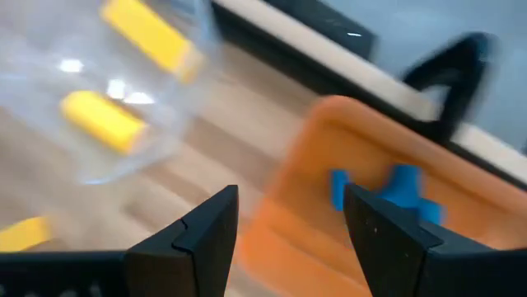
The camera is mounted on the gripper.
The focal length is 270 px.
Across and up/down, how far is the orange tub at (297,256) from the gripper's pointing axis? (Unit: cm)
Shift 1.5 cm right and 11.5 cm down.
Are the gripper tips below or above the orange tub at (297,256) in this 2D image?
The gripper tips appear above the orange tub at (297,256) in the 2D image.
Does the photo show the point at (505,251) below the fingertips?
Yes.
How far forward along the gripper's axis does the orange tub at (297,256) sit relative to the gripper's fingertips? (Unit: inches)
Roughly 3.6 in.
